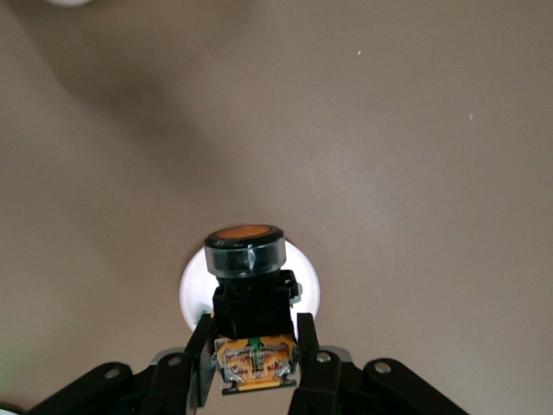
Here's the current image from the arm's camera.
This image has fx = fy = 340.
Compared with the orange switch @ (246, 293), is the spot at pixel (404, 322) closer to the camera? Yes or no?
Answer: No.
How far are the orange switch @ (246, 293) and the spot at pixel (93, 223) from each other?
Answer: About 37.1 cm.
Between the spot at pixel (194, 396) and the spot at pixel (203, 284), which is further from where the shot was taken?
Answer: The spot at pixel (203, 284).
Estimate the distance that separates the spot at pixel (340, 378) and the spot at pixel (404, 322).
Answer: About 43.0 cm.
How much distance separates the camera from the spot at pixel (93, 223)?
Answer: About 43.4 cm.
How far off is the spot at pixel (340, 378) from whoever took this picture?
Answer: About 10.7 cm.
